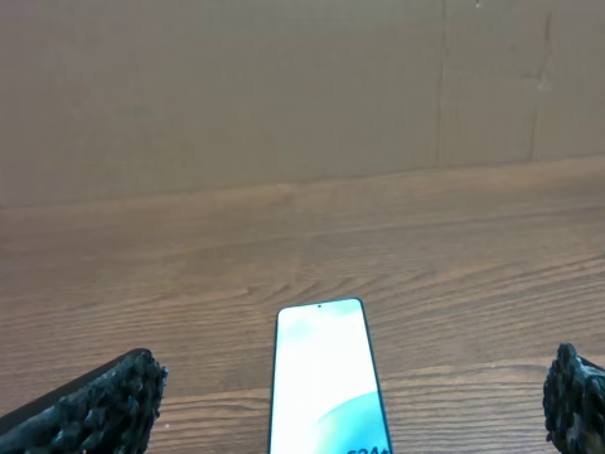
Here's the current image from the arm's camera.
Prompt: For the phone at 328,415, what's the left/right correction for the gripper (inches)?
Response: Left by 0.8 inches

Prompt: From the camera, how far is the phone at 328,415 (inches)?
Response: 10.5 inches

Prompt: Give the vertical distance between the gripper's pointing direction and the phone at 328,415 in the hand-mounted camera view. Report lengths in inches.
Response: Down by 6.1 inches

